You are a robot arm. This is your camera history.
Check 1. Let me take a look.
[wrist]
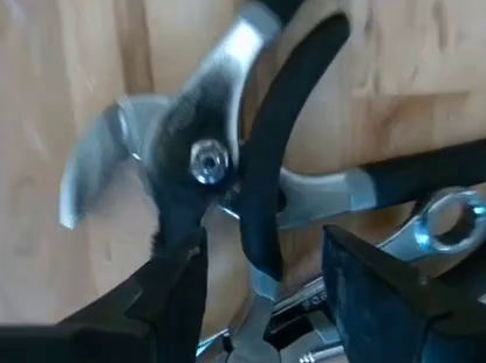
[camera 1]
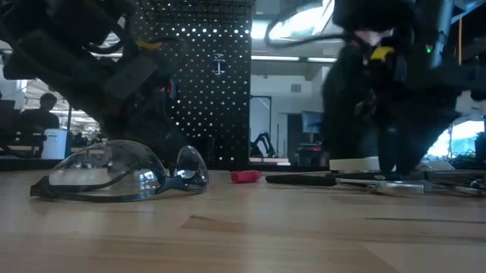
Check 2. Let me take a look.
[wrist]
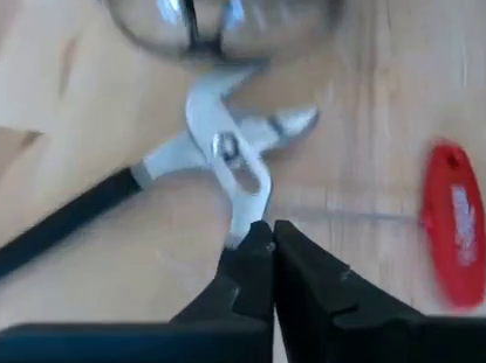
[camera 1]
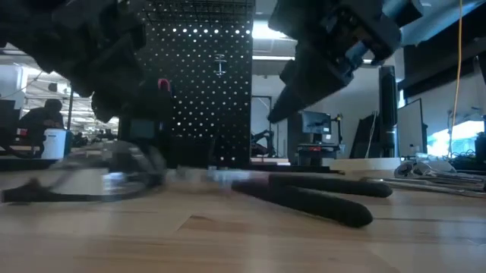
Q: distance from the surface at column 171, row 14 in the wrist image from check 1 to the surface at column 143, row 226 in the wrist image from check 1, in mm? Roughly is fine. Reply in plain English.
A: roughly 66 millimeters
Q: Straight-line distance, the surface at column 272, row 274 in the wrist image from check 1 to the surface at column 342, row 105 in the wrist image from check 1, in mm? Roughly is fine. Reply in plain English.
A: I'd say 57 millimeters.
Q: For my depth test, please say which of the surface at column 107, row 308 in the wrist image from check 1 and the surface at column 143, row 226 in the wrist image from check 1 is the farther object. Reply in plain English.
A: Probably the surface at column 143, row 226 in the wrist image from check 1.
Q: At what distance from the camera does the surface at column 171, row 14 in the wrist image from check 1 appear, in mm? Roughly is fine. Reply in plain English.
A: 112 millimeters.
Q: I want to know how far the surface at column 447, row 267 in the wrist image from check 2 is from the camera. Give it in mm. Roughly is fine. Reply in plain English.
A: I'd say 163 millimeters.
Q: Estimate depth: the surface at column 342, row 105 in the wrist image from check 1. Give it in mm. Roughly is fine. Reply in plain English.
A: Estimated at 120 millimeters.
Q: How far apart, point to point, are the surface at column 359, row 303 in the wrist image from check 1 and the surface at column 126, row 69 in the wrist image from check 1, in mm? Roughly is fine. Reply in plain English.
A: 92 millimeters
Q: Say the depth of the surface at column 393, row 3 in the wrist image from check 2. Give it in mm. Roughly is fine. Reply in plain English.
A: 227 millimeters.
